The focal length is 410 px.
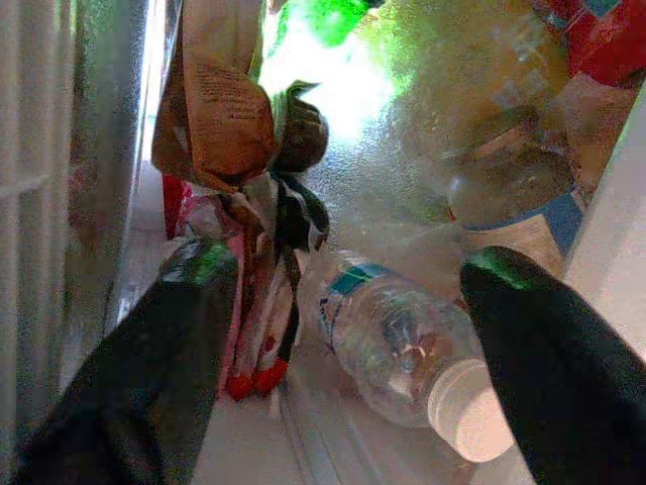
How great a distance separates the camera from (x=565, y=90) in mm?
219

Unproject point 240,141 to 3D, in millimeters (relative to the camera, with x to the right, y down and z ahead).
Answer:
(-54, -62, 258)

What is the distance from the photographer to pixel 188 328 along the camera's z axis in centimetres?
6.6

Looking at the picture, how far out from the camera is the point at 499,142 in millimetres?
246

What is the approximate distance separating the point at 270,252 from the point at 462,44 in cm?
19.1

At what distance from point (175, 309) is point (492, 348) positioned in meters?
0.07

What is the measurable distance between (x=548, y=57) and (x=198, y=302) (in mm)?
240

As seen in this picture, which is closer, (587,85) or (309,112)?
(587,85)

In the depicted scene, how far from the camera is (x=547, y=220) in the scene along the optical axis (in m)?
0.23

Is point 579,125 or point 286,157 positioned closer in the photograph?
point 579,125

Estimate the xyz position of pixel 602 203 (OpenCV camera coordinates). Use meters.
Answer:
(0.086, -0.012, 0.128)

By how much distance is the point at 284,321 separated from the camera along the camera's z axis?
32.8 centimetres

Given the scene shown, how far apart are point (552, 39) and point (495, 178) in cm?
7.9

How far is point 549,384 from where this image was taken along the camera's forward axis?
0.221 ft

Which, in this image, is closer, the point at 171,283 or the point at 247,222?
the point at 171,283

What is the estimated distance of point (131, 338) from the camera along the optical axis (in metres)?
0.06

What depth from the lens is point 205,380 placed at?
0.07m
